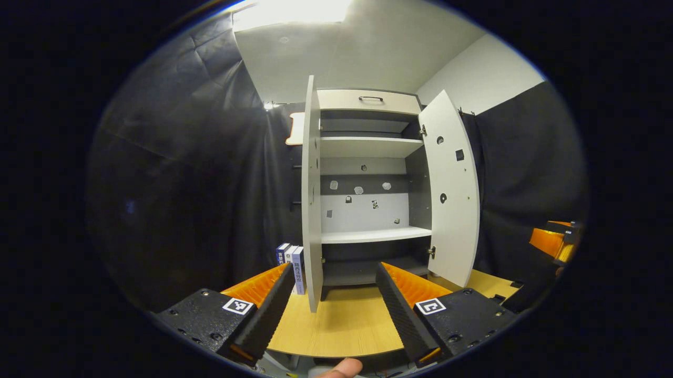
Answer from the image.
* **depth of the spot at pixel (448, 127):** 43.1 centimetres.
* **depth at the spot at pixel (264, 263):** 91.5 centimetres.
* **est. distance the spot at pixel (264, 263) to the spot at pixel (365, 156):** 95.3 centimetres.
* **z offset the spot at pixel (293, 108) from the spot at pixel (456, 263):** 63.4 centimetres.
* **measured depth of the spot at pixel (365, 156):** 81.0 centimetres.
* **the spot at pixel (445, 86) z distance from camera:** 155.7 centimetres.
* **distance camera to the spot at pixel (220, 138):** 66.7 centimetres.
